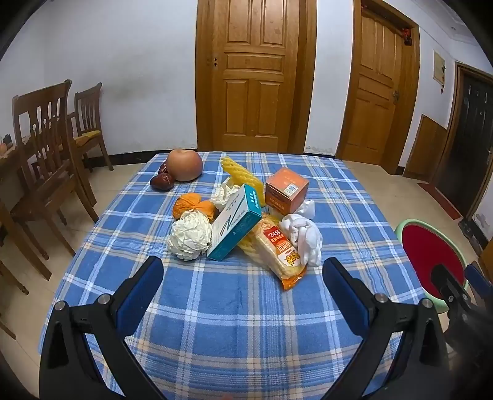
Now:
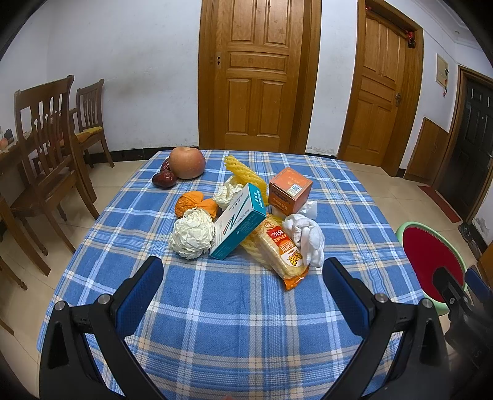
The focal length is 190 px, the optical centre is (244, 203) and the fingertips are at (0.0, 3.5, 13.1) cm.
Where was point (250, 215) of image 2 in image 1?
[246, 216]
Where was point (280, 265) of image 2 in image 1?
[277, 265]
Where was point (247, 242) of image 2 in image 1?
[244, 243]
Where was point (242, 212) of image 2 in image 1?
[238, 213]
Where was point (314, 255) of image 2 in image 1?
[311, 254]
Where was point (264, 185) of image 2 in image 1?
[261, 186]
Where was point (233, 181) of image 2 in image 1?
[230, 182]
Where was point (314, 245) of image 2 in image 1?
[311, 245]
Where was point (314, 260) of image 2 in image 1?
[312, 260]
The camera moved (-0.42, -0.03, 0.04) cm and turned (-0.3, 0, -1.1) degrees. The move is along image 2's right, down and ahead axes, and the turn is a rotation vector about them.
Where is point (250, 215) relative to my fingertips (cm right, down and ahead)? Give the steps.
Same point in image 1: (246, 216)
Lens distortion: small
Corrected for the turn = (246, 216) rotated by (0.3, 0, 1.1) degrees = (246, 215)
Disparity in x = 246 - 250 = -4 px, too small to triangulate
Estimated depth ≈ 18.5 cm
Right of the camera = (x - centre x) × depth / focal length = (250 - 244) × 18.5 / 190 = 0.6 cm
Down from the camera = (y - centre y) × depth / focal length = (215 - 203) × 18.5 / 190 = 1.2 cm
From the fingertips = (right, down, depth) - fingertips = (0.6, 1.2, 18.5) - (0.0, 3.5, 13.1) = (0.6, -2.3, 5.4) cm
Would closing now pinch that exact spot? no
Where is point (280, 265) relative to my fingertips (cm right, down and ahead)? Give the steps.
Same point in image 1: (277, 265)
Lens distortion: small
Corrected for the turn = (277, 265) rotated by (0.3, 0, 1.1) degrees = (276, 265)
Disparity in x = 276 - 280 = -4 px, too small to triangulate
Estimated depth ≈ 19.6 cm
Right of the camera ≈ 3.9 cm
Down from the camera ≈ 6.7 cm
From the fingertips = (right, down, depth) - fingertips = (3.9, 6.7, 19.6) - (0.0, 3.5, 13.1) = (3.9, 3.2, 6.5) cm
Would closing now pinch that exact spot? no
